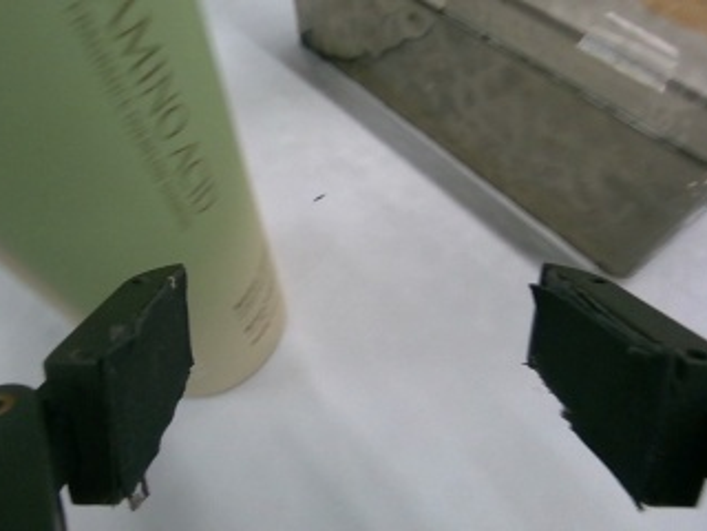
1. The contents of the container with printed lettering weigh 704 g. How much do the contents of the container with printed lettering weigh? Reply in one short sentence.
The contents weigh 704 g.
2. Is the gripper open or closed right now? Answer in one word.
Open
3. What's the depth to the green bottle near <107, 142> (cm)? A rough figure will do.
9 centimetres
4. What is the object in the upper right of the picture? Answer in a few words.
A greyish-brown box-like object
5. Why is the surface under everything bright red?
The surface isn't red; it is white.
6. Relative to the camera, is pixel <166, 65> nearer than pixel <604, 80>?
yes
